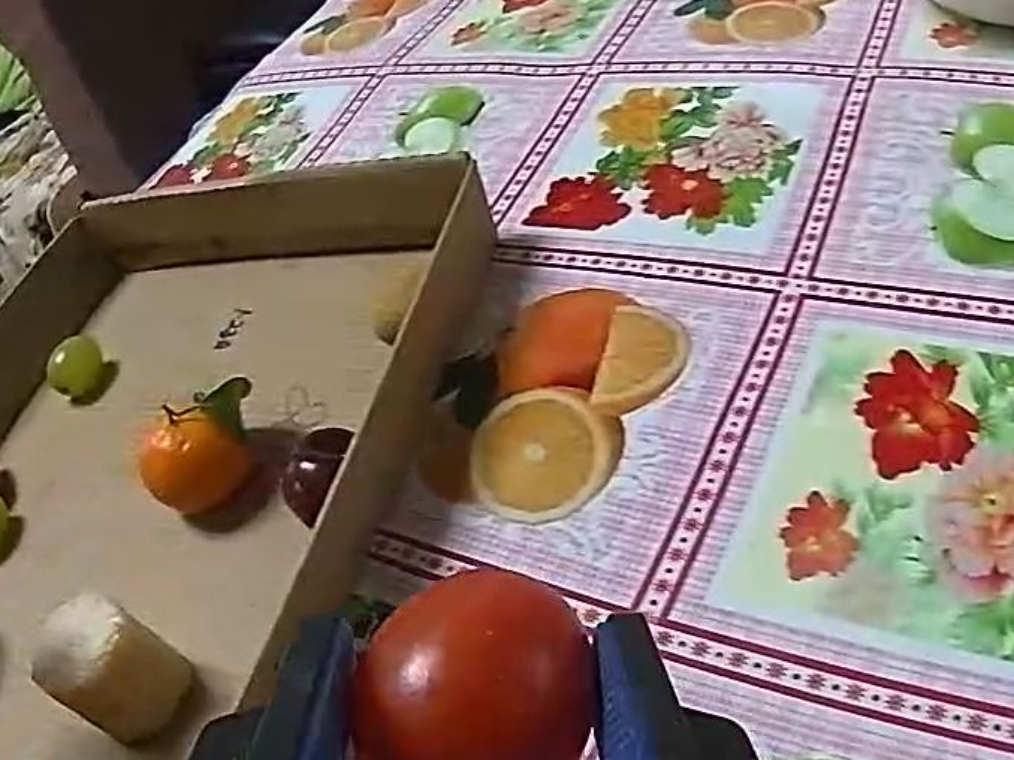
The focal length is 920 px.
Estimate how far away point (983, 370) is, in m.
0.22
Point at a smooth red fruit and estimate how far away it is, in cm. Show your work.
Pixel: (479, 684)
Edges: (372, 636), (581, 753)
Size in pixels = √((581 − 372)² + (753 − 636)²) = 240 px
Physical size ≈ 3.0 cm
Distance = focal length × physical size ÷ size in pixels = 920 × 3.0 ÷ 240 = 11.5 cm
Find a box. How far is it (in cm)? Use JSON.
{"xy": [237, 280], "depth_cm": 37.0}
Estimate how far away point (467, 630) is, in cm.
11.1
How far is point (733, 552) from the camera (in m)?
0.22
